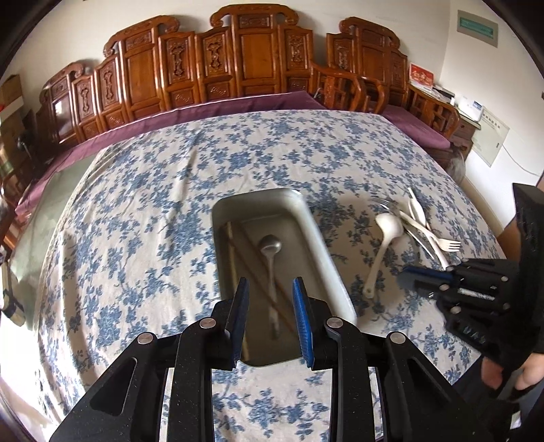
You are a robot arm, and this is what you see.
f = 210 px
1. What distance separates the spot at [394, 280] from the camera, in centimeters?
25.6 cm
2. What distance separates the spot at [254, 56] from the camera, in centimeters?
89.8 cm
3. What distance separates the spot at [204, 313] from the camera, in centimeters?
23.0 cm
